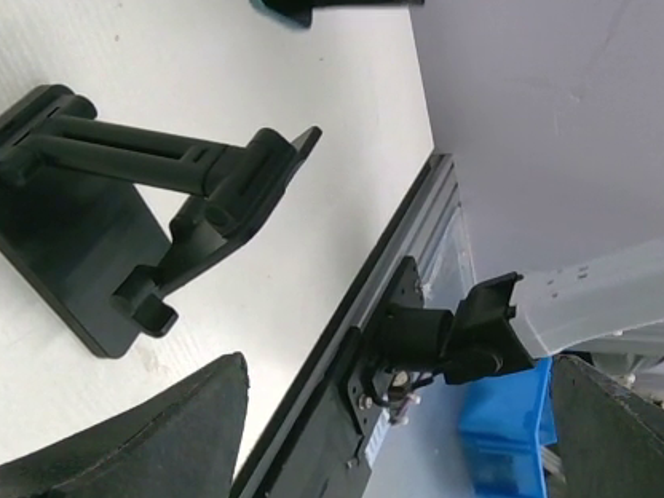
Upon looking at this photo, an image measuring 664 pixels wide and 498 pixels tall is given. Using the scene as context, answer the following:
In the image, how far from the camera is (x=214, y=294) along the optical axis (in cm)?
38.9

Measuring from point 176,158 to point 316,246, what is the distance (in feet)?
0.866

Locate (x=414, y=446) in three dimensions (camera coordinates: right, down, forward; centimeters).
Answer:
(9.3, 22.4, 69.2)

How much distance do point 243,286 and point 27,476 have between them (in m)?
0.337

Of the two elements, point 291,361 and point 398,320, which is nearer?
point 291,361

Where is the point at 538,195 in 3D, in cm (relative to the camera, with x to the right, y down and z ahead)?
(27.0, -7.0, 80.0)

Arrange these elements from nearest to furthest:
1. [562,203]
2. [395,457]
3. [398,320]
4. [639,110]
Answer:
[398,320], [395,457], [639,110], [562,203]

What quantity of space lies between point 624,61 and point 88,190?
1.957 ft

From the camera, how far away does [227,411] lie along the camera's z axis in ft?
0.433

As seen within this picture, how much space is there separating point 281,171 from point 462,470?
2.459ft

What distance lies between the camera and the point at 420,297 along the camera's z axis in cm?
69.6

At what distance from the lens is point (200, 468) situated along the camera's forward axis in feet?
0.374

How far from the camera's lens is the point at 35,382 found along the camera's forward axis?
280mm

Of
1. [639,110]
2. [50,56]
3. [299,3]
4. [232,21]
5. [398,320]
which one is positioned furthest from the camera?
[639,110]

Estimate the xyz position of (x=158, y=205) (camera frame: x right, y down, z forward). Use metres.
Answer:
(-0.091, -0.023, 0.348)

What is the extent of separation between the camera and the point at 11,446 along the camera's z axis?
0.270 m

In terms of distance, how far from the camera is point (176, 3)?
362mm

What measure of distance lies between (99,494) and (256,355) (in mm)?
350

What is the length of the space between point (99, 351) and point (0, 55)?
13.2cm

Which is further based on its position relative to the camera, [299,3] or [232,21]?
[299,3]

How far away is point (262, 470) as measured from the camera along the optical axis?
1.431 ft

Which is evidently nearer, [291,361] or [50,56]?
[50,56]

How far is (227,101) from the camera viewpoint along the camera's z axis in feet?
1.321
